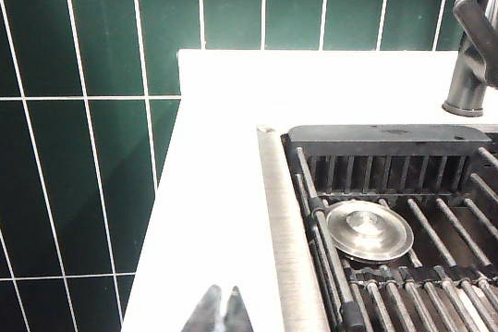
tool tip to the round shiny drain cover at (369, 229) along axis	23.0 centimetres
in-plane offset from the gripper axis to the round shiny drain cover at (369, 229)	10.2 centimetres right, then 18.5 centimetres down
